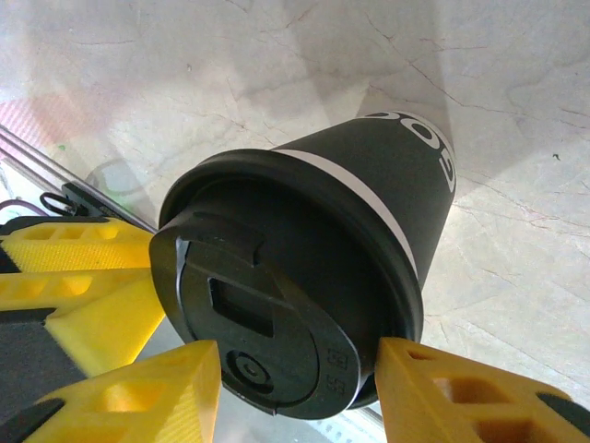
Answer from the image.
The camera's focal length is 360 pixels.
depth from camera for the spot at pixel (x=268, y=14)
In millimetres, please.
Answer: about 192 millimetres
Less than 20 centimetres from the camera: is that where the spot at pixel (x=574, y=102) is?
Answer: yes
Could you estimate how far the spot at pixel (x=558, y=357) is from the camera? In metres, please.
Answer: about 0.19 metres
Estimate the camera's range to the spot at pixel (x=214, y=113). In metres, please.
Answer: about 0.25 metres
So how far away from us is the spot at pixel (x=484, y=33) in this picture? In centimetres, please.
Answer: about 14 centimetres
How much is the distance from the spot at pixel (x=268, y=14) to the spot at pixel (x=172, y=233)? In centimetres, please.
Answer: about 15 centimetres
